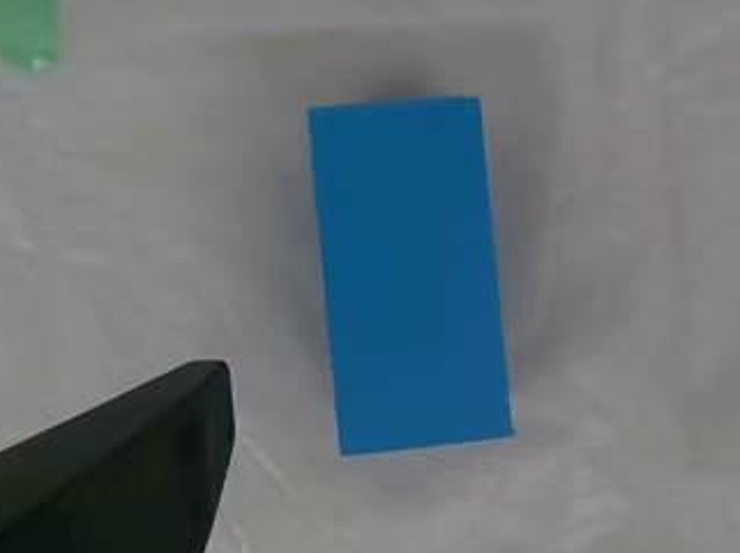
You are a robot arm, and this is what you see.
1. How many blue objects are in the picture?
There is one blue object.
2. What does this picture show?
A plain blue rectangular block lies on a greyish-white surface, with a dark gripper finger at the lower left and a bit of something green in the top left corner.
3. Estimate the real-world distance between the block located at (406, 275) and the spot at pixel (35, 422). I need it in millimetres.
Approximately 110 mm.
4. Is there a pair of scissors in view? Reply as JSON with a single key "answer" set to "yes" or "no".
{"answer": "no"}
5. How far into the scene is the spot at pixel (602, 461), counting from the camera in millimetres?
Maybe 241 mm.
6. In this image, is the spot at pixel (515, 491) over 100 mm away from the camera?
yes
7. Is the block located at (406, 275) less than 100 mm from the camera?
no
